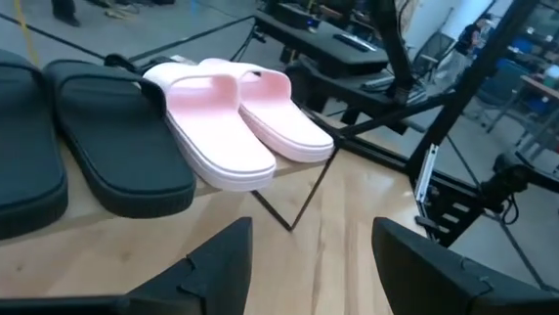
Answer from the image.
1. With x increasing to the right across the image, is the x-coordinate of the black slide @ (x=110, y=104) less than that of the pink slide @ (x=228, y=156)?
Yes.
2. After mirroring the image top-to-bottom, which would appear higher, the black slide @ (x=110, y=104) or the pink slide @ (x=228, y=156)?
The pink slide.
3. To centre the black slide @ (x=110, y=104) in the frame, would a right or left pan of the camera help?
Left.
